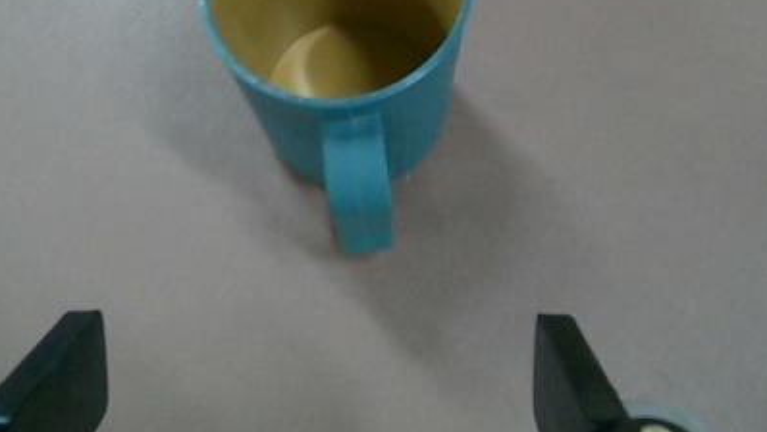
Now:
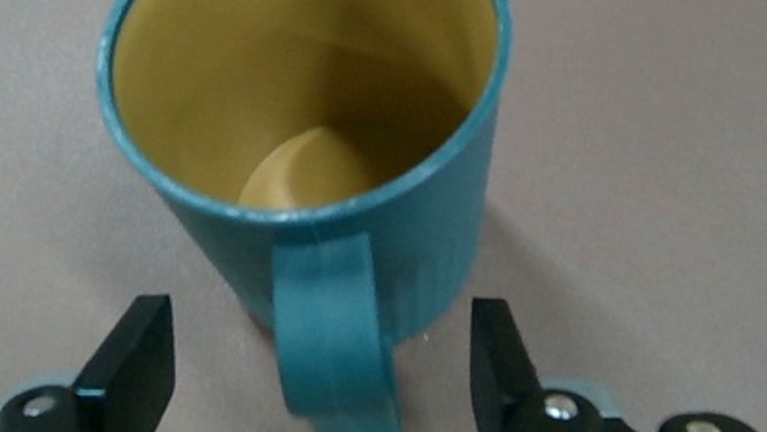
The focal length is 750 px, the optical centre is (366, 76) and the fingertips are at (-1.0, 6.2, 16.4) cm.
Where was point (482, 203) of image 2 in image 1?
[450, 87]
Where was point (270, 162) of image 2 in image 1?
[294, 49]
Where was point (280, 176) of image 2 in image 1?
[301, 59]
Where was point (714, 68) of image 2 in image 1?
out of view
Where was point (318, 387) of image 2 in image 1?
[351, 210]
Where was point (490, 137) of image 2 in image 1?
[457, 50]
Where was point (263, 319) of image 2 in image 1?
[296, 164]
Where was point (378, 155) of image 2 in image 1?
[372, 48]
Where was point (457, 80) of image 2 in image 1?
[435, 2]
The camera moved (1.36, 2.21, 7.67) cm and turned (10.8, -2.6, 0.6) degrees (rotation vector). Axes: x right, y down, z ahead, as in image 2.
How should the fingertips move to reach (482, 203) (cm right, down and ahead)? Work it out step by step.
Same point in image 1: (450, 87)
Lens distortion: small
Corrected for the turn = (450, 87) rotated by (-10.8, 2.6, -0.6) degrees = (488, 230)
Disparity in y = 230 − 203 = 27 px
Pixels from centre = 230 − 76 = 154 px
Depth = (focal length × move down − pixels from centre × move ahead) / disparity = (750 × 2.21 − 154 × 7.67) / 27 = (1657.5 − 1181.18) / 27 = 476.32 / 27 = 17.6 cm
Right of the camera = (x − centre x) × depth / focal length = (482 − 366) × 17.6 / 750 = 2.7 cm
Down from the camera = (y − centre y) × depth / focal length = (203 − 76) × 17.6 / 750 = 3.0 cm
From the fingertips = (right, down, depth) − fingertips = (2.7, 3.0, 17.6) − (-1.0, 6.2, 16.4) = (3.7, -3.2, 1.2) cm
Between the fingers? no
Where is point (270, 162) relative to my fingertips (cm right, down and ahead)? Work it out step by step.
Same point in image 1: (294, 49)
Lens distortion: small
Corrected for the turn = (294, 49) rotated by (-10.8, 2.6, -0.6) degrees = (328, 192)
Disparity in x = 328 − 270 = 58 px
Pixels from centre = 328 − 366 = -38 px
Depth = (focal length × move right − pixels from centre × move ahead) / disparity = (750 × 1.36 − (-38) × 7.67) / 58 = (1020 − (-291.46)) / 58 = 1311.46 / 58 = 22.6 cm
Right of the camera = (x − centre x) × depth / focal length = (270 − 366) × 22.6 / 750 = -2.9 cm
Down from the camera = (y − centre y) × depth / focal length = (162 − 76) × 22.6 / 750 = 2.6 cm
From the fingertips = (right, down, depth) − fingertips = (-2.9, 2.6, 22.6) − (-1.0, 6.2, 16.4) = (-1.9, -3.6, 6.2) cm
Between the fingers? no
